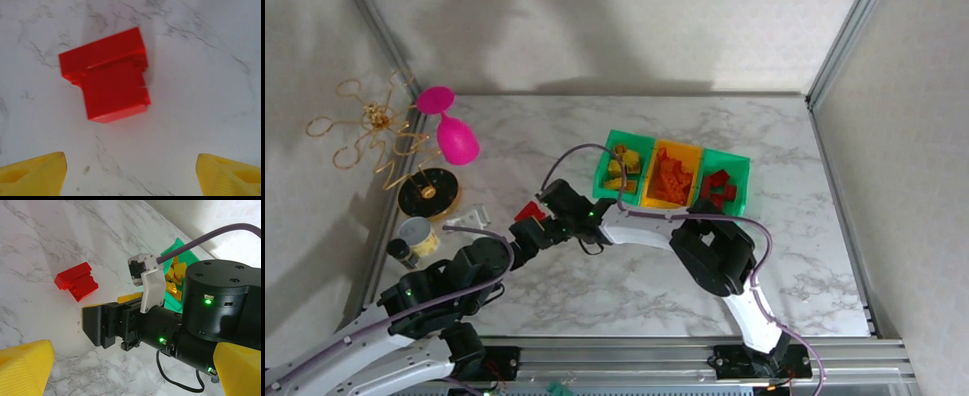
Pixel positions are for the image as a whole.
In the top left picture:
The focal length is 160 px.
Operator: Fingertips to the single red lego at (108, 77): how far? In millimeters, please.
Robot: 55 mm
